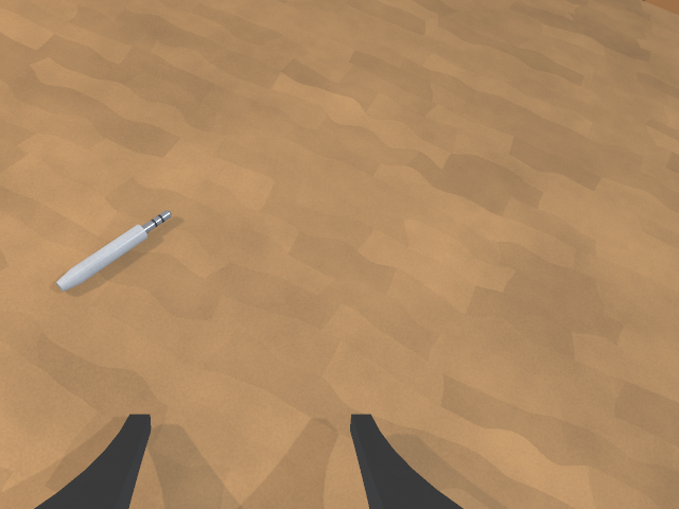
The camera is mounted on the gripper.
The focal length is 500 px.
Given the wrist camera frame, should the end effector be moved up or down to point directly at the plug @ (109, 252)? Answer in a sentence.

Head up to aim at the plug @ (109, 252).

The plug @ (109, 252) - right of the hand or not?

no

Looking at this frame, should the TCP go left to align with pixel (654, 347)?

no

Forward gap along the approach axis between gripper tips and the plug @ (109, 252)? Roughly is fine. Tell me briefly.

5 cm ahead.

Along the tool's pointing axis, how far past the tip is pixel (271, 379)? Roughly is fine. Tell me briefly.

Approximately 2 cm.

